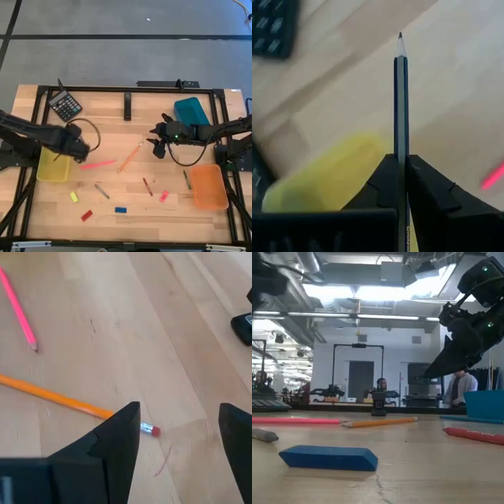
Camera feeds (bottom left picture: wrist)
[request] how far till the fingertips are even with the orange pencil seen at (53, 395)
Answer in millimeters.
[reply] 87 mm or so.
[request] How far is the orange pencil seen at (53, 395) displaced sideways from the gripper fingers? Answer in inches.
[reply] Roughly 4.1 in left for the orange pencil seen at (53, 395).
